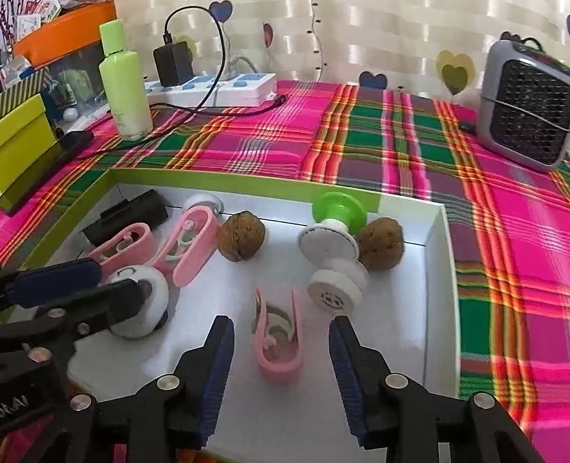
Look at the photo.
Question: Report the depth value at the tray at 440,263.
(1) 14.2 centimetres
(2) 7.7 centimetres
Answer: 1

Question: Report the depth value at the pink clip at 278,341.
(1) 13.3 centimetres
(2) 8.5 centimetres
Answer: 1

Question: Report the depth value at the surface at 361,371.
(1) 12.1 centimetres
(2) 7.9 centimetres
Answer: 2

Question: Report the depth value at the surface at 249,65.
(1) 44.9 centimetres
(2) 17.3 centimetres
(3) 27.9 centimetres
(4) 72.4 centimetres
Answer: 1

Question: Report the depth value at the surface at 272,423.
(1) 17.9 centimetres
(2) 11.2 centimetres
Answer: 2

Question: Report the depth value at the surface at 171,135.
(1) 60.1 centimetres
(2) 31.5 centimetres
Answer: 2

